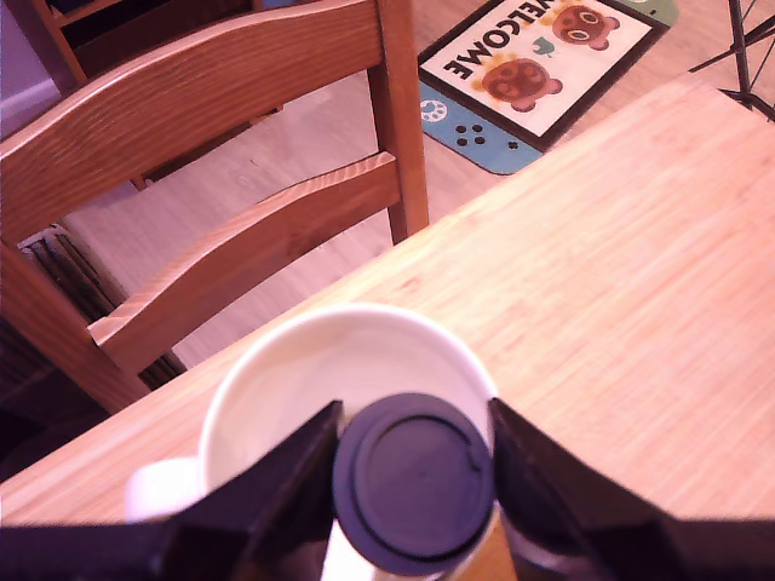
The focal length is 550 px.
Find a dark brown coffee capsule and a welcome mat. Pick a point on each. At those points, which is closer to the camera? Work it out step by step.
Dark brown coffee capsule: pixel (413, 484), depth ≈ 10.8 cm
Welcome mat: pixel (539, 55), depth ≈ 143.2 cm
Comparison: 10.8 < 143.2
Closer to the camera: dark brown coffee capsule
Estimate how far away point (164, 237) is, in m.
1.16
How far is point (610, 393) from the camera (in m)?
0.23
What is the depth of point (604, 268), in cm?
26.5
